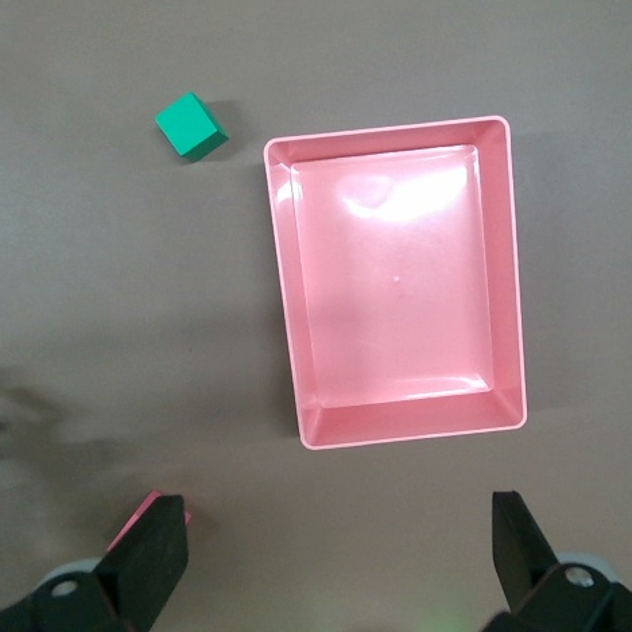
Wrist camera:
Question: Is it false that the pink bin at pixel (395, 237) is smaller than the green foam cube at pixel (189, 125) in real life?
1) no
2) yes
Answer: 2

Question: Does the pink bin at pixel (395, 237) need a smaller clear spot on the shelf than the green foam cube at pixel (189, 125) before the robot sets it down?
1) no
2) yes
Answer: 1

